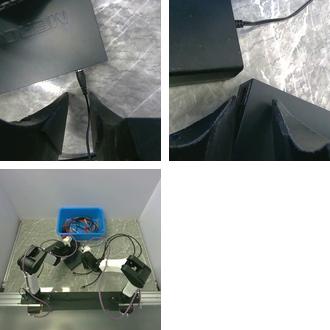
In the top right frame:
The left/right displacement of the switch at x=313, y=118 relative to the tool tip is 0.050 meters to the right.
